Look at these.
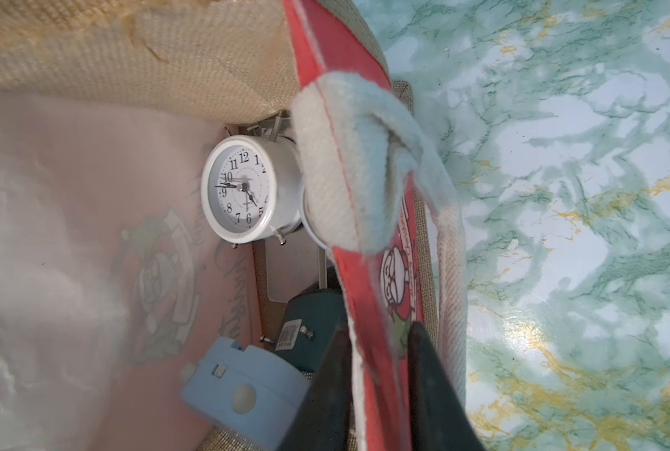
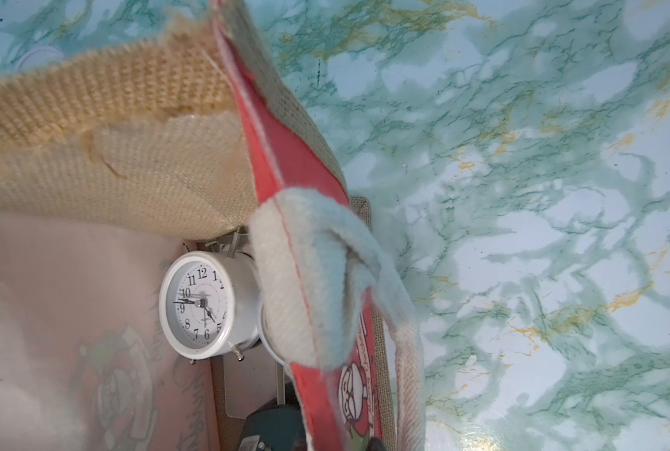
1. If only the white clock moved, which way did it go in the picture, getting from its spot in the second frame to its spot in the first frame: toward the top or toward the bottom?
toward the top
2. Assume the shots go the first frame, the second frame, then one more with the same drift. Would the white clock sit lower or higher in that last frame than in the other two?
lower
